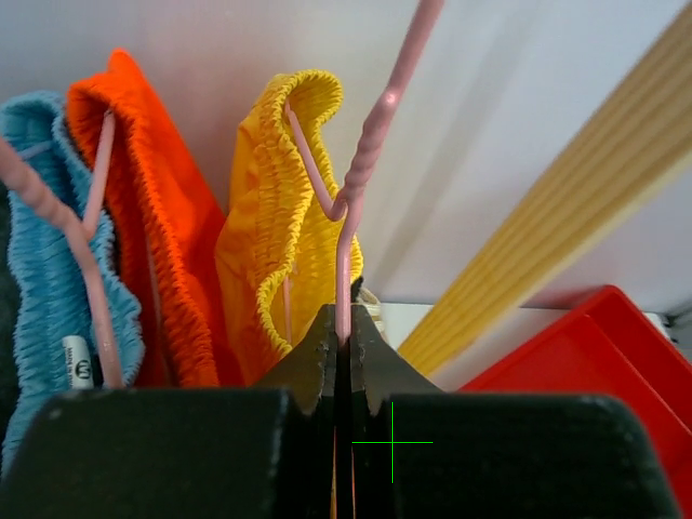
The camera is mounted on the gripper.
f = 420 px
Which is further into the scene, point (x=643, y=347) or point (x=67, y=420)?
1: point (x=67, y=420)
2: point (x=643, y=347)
2
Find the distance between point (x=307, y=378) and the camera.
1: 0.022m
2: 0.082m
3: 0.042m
2
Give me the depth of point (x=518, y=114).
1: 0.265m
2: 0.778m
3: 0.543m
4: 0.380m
4
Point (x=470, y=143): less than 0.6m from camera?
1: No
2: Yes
2
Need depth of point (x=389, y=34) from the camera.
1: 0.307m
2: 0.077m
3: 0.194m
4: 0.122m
1
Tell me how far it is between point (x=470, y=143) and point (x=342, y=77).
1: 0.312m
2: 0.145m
2
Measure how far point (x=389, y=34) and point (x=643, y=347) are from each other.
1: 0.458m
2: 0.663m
2
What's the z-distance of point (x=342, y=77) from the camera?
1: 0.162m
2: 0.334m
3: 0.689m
2
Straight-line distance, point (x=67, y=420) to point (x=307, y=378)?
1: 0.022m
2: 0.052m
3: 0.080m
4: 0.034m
2
